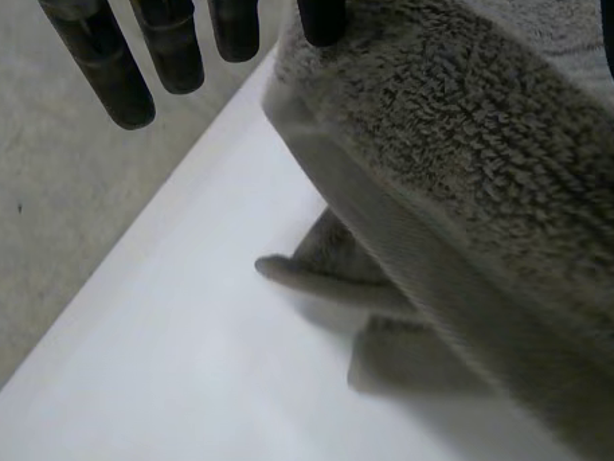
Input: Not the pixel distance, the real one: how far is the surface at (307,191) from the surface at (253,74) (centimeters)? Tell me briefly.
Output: Measured point to point, the surface at (307,191) and the surface at (253,74) are 38.3 cm apart.
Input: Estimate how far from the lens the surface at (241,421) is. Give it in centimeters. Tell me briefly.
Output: The surface at (241,421) appears at a camera distance of 20.6 cm.
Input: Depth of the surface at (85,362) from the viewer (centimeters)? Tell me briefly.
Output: The range from the camera to the surface at (85,362) is 39.9 cm.
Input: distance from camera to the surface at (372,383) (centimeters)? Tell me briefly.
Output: The range from the camera to the surface at (372,383) is 17.0 cm.
